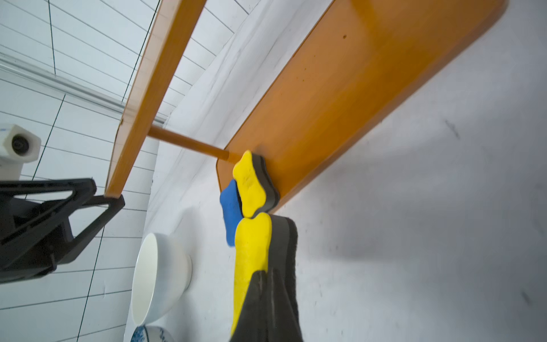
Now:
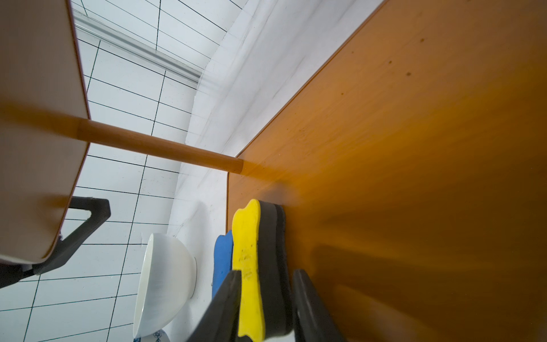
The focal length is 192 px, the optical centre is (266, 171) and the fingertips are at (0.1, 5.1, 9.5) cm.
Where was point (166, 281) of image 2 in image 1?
[168, 271]
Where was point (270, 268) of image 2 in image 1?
[263, 178]
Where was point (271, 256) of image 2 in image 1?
[261, 174]
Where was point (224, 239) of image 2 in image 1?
[228, 189]
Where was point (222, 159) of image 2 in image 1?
[216, 149]
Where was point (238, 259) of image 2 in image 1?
[243, 186]
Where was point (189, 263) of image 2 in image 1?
[185, 258]
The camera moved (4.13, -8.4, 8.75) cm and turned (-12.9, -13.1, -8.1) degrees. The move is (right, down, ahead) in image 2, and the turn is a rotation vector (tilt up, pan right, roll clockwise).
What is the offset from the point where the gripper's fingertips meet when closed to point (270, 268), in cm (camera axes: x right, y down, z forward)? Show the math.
Same point in image 1: (263, 178)
Lens distortion: small
Corrected for the turn = (263, 178) rotated by (12.9, 13.1, 8.1) degrees = (310, 137)
Parallax in y = 137 - 268 = -131 px
Pixels from centre = 137 - 171 = -34 px
Depth = (focal length * move down - pixels from centre * move ahead) / parallax = (192 * (-8.4) - (-34) * 8.75) / (-131) = (-1612.8 - (-297.5)) / (-131) = -1315.3 / (-131) = 10.0 cm
Right of the camera: about 0.2 cm
Down from the camera: about 4.7 cm
From the fingertips = (right, down, depth) - fingertips = (0.2, 4.7, 10.0) - (0.1, 5.1, 9.5) = (0.1, -0.4, 0.5) cm
Is that point where the fingertips would close? maybe
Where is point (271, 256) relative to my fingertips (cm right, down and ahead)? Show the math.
Same point in image 1: (261, 174)
Lens distortion: small
Corrected for the turn = (261, 174) rotated by (12.9, 13.1, 8.1) degrees = (309, 132)
Parallax in y = 132 - 256 = -124 px
Pixels from centre = 132 - 171 = -39 px
Depth = (focal length * move down - pixels from centre * move ahead) / parallax = (192 * (-8.4) - (-39) * 8.75) / (-124) = (-1612.8 - (-341.25)) / (-124) = -1271.55 / (-124) = 10.3 cm
Right of the camera: about 0.3 cm
Down from the camera: about 4.3 cm
From the fingertips = (right, down, depth) - fingertips = (0.3, 4.3, 10.3) - (0.1, 5.1, 9.5) = (0.2, -0.8, 0.8) cm
Is that point where the fingertips would close? maybe
